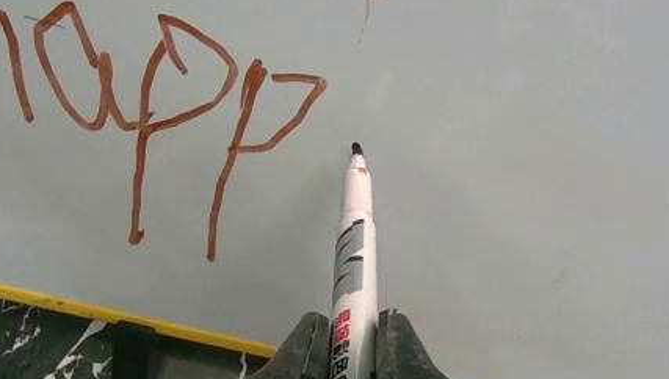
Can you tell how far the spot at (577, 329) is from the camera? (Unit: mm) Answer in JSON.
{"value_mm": 241}
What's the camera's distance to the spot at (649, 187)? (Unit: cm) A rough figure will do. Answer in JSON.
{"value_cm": 21}
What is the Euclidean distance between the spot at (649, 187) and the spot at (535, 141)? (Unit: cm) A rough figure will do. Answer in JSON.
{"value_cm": 4}
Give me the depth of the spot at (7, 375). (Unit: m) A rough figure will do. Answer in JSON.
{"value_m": 0.26}
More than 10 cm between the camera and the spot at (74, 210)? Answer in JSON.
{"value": true}
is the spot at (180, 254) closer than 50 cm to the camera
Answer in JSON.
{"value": true}
